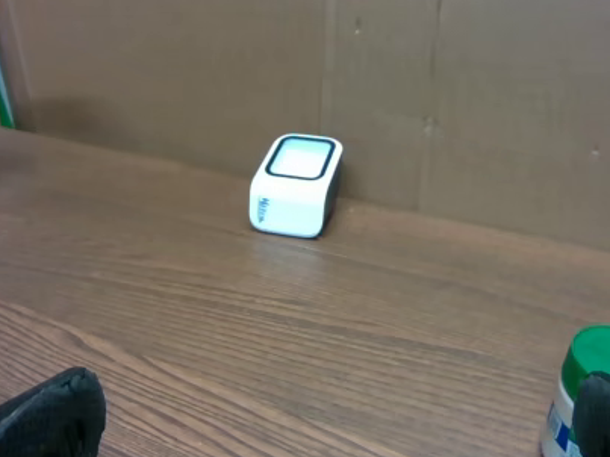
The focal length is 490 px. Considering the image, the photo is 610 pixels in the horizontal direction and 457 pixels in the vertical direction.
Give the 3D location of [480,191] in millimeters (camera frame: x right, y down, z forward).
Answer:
(223, -47, 604)

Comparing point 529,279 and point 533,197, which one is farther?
point 533,197

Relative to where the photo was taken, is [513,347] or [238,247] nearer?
[513,347]

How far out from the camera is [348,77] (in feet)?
2.074

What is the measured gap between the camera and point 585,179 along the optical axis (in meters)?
0.539

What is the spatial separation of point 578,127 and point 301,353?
15.53 inches

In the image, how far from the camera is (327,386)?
1.187 ft

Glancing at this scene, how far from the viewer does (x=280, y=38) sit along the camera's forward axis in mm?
659

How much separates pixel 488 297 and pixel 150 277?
0.330 m

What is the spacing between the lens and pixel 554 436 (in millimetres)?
286

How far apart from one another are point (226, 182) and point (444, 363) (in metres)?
0.459

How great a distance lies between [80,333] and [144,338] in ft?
0.172

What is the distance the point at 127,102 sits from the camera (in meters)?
0.849

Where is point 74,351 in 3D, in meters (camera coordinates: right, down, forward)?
(-0.177, 0.096, 0.398)

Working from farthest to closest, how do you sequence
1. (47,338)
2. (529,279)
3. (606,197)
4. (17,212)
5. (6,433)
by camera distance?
(17,212)
(606,197)
(529,279)
(47,338)
(6,433)

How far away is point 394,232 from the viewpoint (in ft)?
1.946

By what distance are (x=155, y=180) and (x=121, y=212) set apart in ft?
0.377

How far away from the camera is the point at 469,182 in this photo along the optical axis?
606 mm

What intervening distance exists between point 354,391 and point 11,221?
47.2cm

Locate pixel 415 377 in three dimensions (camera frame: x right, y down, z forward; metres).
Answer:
(0.084, 0.113, 0.369)

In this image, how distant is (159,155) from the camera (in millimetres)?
860

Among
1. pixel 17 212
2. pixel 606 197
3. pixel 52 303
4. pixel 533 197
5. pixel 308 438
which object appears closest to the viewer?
pixel 308 438
